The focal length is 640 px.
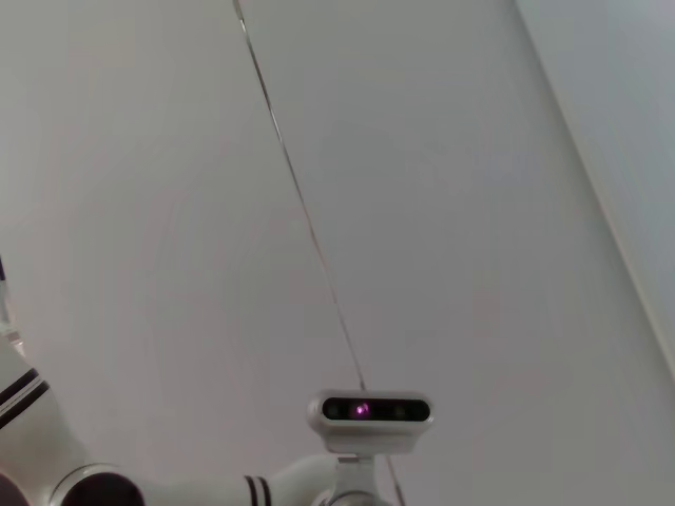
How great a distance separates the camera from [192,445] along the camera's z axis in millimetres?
820

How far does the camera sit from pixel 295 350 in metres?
0.838

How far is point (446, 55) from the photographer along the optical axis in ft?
2.753

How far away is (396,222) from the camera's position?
841 millimetres

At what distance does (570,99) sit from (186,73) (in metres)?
0.494

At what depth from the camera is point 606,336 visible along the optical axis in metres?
0.815

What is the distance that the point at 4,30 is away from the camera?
83.9cm

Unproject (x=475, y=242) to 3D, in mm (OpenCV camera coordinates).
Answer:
(170, -15, 830)

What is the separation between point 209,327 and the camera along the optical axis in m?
0.843

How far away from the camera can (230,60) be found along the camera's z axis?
2.740 ft

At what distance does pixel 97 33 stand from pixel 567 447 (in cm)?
80.4

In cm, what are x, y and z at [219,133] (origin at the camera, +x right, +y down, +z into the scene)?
(-16.6, -16.2, 85.2)

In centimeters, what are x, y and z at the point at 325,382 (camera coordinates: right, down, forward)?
(-2.5, 16.6, 83.2)

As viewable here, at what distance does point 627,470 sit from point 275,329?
48.2 cm

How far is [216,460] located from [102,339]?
21.7 cm

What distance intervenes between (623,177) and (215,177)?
20.62 inches

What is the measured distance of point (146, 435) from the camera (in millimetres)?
824

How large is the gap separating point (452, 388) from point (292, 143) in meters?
0.385
